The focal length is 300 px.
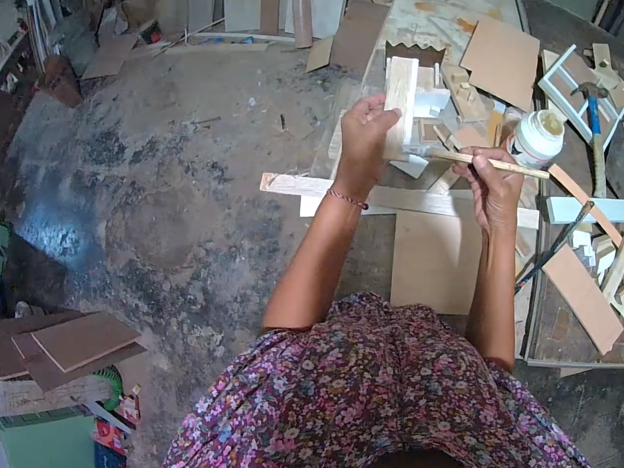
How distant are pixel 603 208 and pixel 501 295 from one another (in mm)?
388

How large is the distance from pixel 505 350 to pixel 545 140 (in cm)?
37.5

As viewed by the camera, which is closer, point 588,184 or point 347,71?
point 588,184

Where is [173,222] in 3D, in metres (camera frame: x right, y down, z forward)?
(-0.832, -0.063, 1.681)

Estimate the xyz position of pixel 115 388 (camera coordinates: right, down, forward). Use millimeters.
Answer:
(-1341, 981, 1487)

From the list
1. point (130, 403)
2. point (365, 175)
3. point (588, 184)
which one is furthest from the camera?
point (130, 403)

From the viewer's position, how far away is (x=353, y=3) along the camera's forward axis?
173.9cm

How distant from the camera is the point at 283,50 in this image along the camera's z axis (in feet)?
6.241

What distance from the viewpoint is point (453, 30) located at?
2.241 ft

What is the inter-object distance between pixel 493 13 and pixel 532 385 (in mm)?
1682

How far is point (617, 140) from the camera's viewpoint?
423mm

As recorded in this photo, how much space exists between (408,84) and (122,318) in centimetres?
206.5

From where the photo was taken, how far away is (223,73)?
76.56 inches

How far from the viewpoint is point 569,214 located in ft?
1.371

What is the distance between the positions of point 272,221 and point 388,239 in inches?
41.52

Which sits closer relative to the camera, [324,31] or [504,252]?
[504,252]

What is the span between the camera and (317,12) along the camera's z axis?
1.700 metres

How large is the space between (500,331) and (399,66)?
1.231 feet

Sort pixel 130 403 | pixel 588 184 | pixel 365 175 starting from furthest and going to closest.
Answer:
pixel 130 403 → pixel 588 184 → pixel 365 175

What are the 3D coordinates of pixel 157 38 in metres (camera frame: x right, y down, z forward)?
(-1.715, -1.964, 2.361)

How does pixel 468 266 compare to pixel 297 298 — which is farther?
pixel 468 266

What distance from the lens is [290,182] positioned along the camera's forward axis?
0.588m

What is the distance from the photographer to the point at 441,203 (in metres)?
0.523
